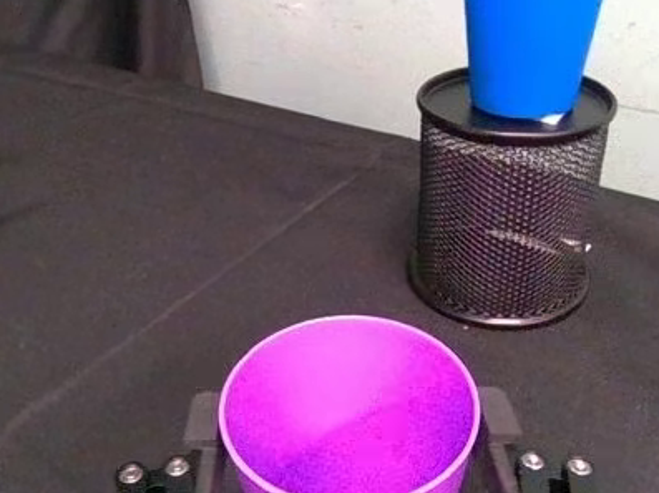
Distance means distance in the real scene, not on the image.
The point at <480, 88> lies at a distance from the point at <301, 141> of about 234 mm.
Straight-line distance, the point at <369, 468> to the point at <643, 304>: 199 mm.
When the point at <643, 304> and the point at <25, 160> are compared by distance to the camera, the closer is the point at <643, 304>.
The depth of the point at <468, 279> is 302 mm.
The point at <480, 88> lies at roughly 277 mm from the camera.
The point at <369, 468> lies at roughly 178 mm from the camera.
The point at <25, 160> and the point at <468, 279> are 356 mm apart.
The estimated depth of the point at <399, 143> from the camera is 484 mm.
